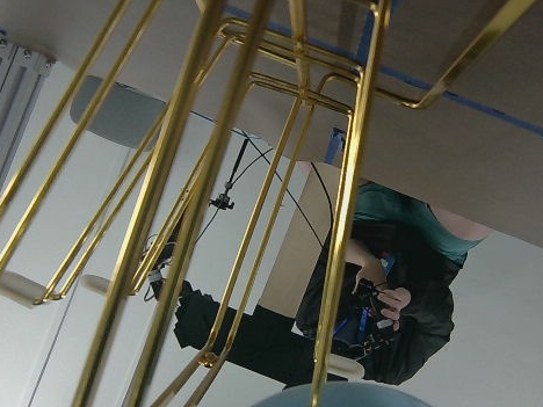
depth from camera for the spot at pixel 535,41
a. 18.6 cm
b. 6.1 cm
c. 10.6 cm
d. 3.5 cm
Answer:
a. 18.6 cm
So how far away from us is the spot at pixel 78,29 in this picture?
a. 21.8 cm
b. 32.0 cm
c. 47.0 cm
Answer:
c. 47.0 cm
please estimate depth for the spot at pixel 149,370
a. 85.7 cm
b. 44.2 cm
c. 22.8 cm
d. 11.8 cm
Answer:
d. 11.8 cm
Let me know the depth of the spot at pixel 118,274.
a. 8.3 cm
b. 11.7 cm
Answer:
b. 11.7 cm
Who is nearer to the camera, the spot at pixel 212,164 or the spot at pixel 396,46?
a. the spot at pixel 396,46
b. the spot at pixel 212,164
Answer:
b. the spot at pixel 212,164
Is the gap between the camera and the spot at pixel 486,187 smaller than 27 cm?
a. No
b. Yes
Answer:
a. No
